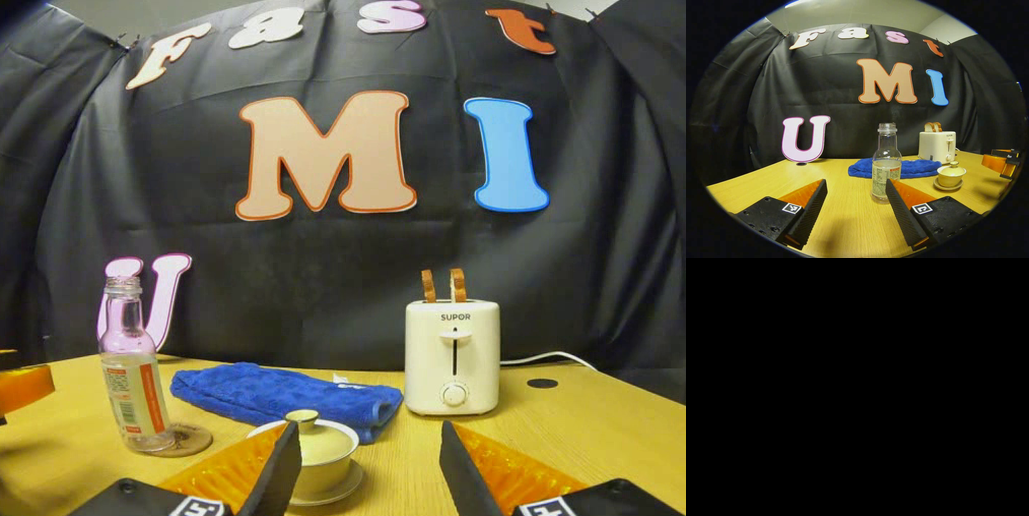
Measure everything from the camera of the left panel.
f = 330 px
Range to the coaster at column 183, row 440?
~28.6 cm.
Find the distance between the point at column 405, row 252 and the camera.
~64.9 cm.
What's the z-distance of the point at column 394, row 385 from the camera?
~54.6 cm.
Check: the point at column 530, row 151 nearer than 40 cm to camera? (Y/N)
N.
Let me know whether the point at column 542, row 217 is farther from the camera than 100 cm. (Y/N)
N.
